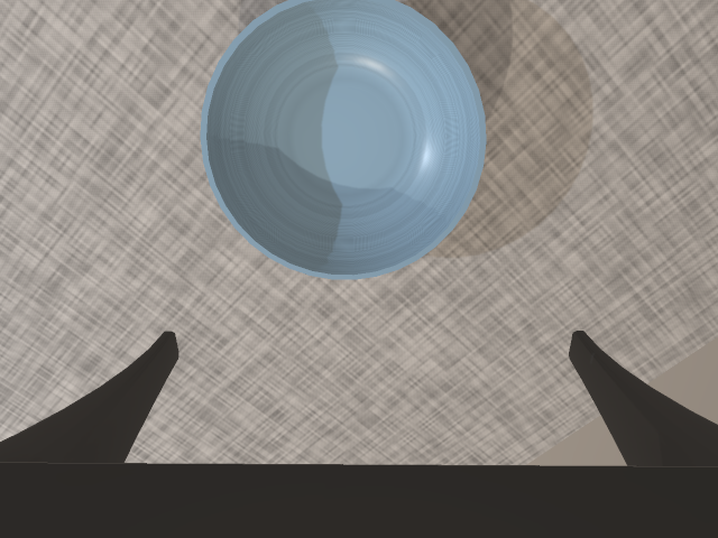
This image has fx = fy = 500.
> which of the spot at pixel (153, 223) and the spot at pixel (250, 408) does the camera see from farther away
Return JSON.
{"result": "spot at pixel (250, 408)"}
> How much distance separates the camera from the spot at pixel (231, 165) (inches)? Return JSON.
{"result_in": 10.3}
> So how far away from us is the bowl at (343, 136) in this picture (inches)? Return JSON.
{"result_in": 10.8}
